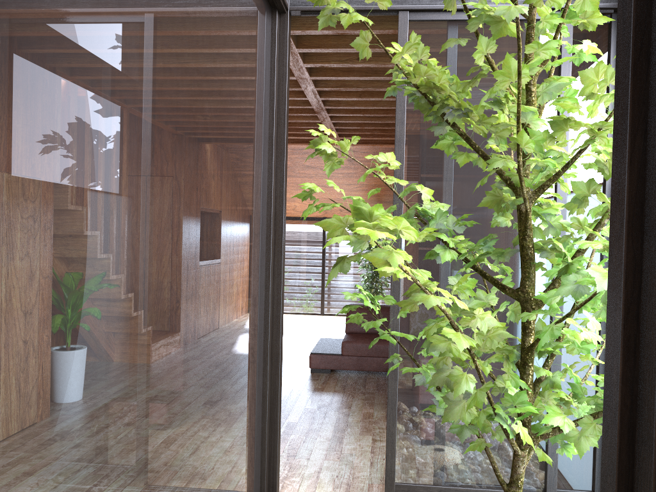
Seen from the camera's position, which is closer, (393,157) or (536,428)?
(536,428)

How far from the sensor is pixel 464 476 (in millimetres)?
2603

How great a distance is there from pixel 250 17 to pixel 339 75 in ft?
5.24

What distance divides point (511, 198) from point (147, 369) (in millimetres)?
1115

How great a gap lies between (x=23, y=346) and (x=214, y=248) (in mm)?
965

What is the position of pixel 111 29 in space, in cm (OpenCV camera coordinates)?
(-45, -43, 112)

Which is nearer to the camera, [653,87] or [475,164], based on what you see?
[653,87]

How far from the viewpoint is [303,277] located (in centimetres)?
906

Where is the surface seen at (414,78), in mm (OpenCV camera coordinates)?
(222, -493, 1638)

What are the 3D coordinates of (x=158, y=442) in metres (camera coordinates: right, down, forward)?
(-0.45, 0.48, 1.42)

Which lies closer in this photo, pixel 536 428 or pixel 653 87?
pixel 653 87

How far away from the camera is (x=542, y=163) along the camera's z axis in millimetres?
1420

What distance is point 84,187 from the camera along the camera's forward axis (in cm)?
104

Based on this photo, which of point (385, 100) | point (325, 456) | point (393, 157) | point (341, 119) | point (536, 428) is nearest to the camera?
point (536, 428)

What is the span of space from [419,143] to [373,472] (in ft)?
5.66

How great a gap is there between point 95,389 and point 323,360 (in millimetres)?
4131

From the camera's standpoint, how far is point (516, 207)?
176 cm

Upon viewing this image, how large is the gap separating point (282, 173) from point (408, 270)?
1515mm

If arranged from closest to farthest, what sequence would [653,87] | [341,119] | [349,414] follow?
[653,87] < [349,414] < [341,119]

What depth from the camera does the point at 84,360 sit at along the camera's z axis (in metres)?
1.06

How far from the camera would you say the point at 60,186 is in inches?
37.9

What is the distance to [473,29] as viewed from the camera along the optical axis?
1.45 m

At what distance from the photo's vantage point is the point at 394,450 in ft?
8.57
